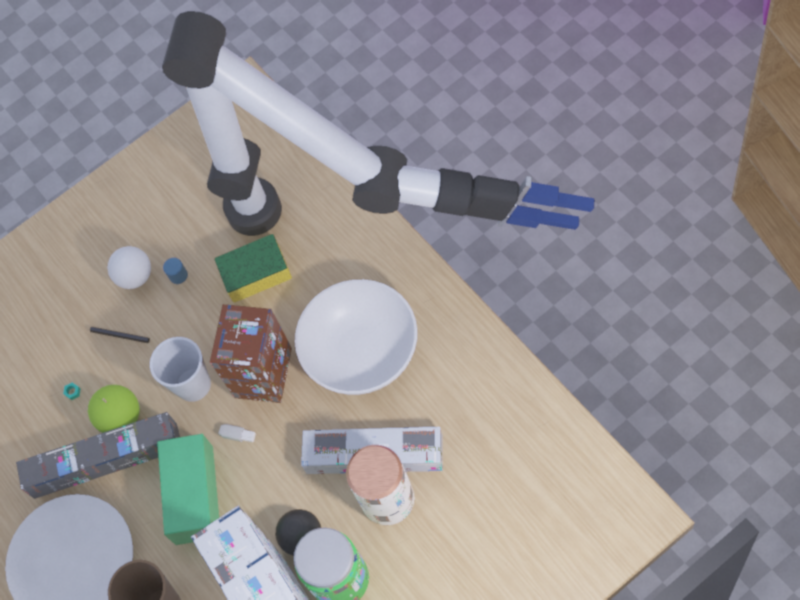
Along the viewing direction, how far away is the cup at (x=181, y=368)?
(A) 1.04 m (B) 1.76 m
(B) 1.76 m
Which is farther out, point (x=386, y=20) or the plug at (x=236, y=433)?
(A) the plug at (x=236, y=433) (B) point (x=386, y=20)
(B) point (x=386, y=20)
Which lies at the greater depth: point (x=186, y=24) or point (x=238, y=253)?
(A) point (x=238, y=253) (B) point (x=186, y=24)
(A) point (x=238, y=253)
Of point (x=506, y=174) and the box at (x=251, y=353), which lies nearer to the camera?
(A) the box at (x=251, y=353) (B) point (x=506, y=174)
(A) the box at (x=251, y=353)
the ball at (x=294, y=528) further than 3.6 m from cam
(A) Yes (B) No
(B) No
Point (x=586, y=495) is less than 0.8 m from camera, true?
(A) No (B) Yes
(A) No
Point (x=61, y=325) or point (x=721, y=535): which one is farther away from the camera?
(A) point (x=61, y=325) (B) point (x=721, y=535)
(B) point (x=721, y=535)
